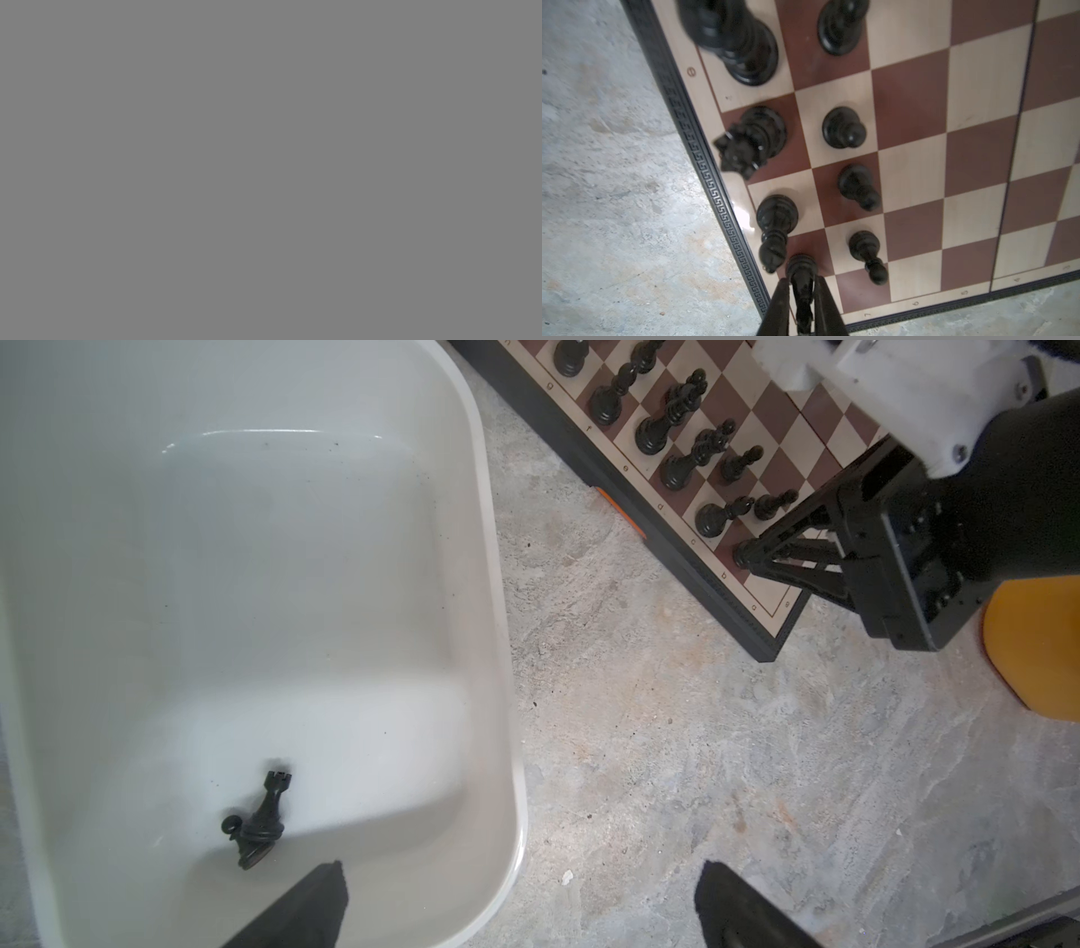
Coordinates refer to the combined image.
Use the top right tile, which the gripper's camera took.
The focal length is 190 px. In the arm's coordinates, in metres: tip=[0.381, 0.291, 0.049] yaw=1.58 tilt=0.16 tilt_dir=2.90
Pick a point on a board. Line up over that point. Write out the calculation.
Board: at (912, 86)
Spot straight below the gripper: (798, 289)
Offset right in the picture ≈ 0.047 m
Offset up in the picture ≈ 0.088 m
Picture right, in the arm's axes = (cos(yaw), sin(yaw)) = (cos(1.58), sin(1.58)) = (-0.009, 1.000)
Picture up, in the arm's axes = (-sin(yaw), cos(yaw)) = (-1.000, -0.009)
Move = offset right · picture right + offset up · picture up = 0.047 · (-0.009, 1.000) + 0.088 · (-1.000, -0.009) = (-0.088, 0.046) m
Goal = tip + move = (0.381, 0.291) + (-0.088, 0.046) = (0.293, 0.337) m
Distance to move = √((-0.088)² + 0.046²) = 0.099 m
Lined up already (within 0.02 m)? 0.099 ≥ 0.02, so no
